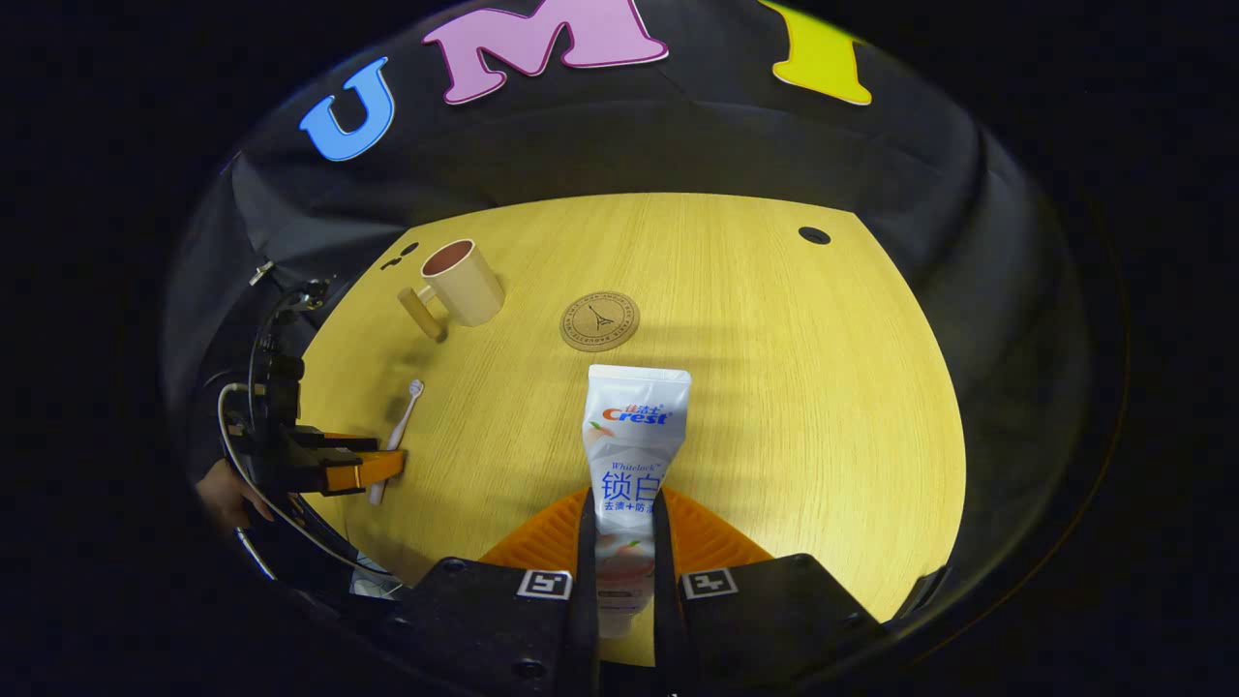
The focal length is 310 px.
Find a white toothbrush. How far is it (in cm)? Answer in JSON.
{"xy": [414, 385], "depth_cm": 33.3}
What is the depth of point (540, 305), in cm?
39.4
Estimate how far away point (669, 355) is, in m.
0.32
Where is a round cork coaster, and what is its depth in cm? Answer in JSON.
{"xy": [600, 322], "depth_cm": 35.8}
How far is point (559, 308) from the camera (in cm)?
38.5
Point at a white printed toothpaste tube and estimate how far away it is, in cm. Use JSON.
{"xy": [639, 395], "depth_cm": 13.1}
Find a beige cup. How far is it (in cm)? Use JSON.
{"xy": [458, 274], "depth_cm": 32.2}
